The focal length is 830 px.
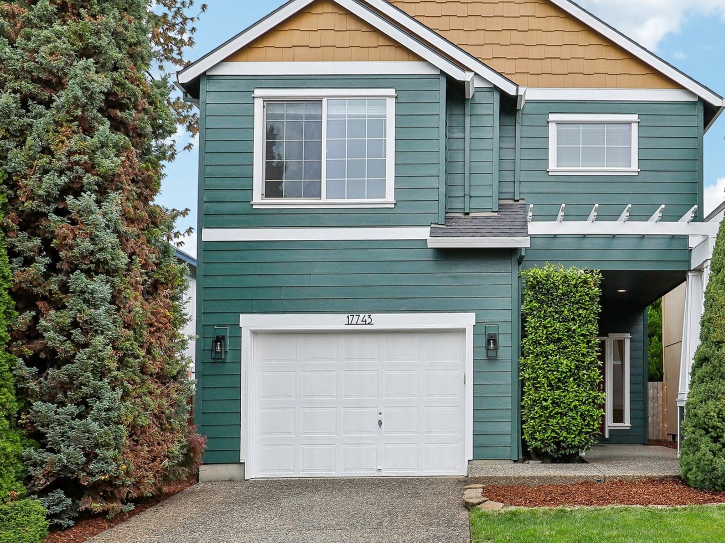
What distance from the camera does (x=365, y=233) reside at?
35.5 ft

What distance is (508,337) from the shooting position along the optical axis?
35.1 ft

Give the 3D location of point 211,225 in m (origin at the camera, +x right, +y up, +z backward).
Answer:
(-1.99, 0.61, -10.84)

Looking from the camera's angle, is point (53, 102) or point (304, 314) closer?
point (53, 102)

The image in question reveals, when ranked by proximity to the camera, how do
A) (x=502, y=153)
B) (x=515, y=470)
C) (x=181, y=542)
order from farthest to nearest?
1. (x=502, y=153)
2. (x=515, y=470)
3. (x=181, y=542)

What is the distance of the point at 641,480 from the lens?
957 cm

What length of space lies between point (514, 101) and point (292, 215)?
146 inches

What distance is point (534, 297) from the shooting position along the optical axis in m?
10.6

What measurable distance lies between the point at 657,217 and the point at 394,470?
501 cm

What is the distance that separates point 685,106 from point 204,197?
7325mm

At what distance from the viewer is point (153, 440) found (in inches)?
346

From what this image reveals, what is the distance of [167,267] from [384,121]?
11.8 feet

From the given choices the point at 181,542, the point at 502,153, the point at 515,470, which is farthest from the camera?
the point at 502,153

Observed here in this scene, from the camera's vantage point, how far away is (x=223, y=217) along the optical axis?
10.8m

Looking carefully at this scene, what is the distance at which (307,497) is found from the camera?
9.34 m

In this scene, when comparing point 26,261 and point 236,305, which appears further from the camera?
point 236,305

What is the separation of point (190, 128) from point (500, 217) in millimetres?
9906

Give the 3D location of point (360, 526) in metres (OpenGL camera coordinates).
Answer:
(-0.03, -2.39, -7.85)

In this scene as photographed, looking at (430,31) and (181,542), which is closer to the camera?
(181,542)

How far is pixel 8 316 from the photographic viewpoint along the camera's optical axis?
25.3 ft

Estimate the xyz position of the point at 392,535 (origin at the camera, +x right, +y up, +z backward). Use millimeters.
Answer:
(265, -2344, -7468)

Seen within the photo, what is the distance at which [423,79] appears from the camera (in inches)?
429

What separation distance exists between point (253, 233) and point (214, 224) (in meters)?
0.53
